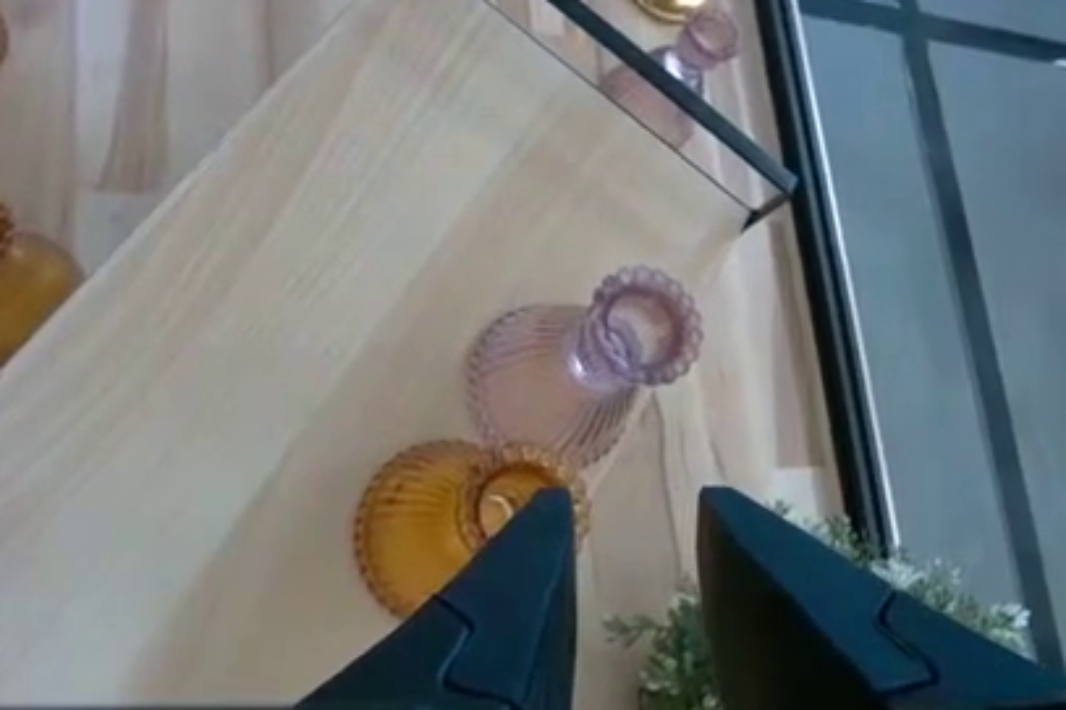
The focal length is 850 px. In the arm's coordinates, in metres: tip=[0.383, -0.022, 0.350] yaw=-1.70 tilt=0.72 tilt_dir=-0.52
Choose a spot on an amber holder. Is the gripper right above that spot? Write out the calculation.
Amber holder: at (454, 522)
Where the gripper would land: (409, 613)
Offset right in the picture ~ 0.007 m
Offset up in the picture ~ 0.027 m
Picture right, in the arm's axes = (cos(yaw), sin(yaw)) = (cos(-1.70), sin(-1.70)) = (-0.129, -0.992)
Picture up, in the arm's axes = (-sin(yaw), cos(yaw)) = (0.992, -0.129)
Move = offset right * picture right + offset up * picture up = 0.007 * (-0.129, -0.992) + 0.027 * (0.992, -0.129) = (0.026, -0.010) m
New position = tip + move = (0.383, -0.022) + (0.026, -0.010) = (0.409, -0.032) m
Length of the move = sqrt(0.026**2 + (-0.010)**2) = 0.028 m
Lined up (within 0.02 m)? 0.028 >= 0.02, so no
